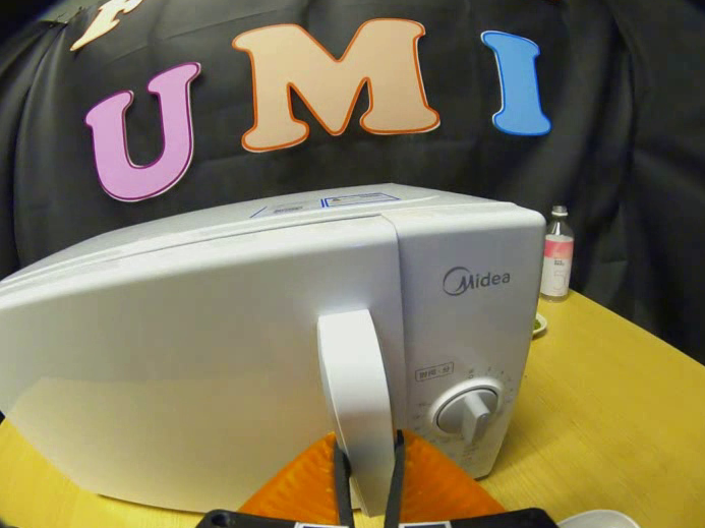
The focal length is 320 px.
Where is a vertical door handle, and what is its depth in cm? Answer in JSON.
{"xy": [358, 382], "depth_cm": 10.6}
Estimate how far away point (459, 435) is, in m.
0.173
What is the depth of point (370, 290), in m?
0.123
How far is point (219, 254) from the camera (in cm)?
11.0
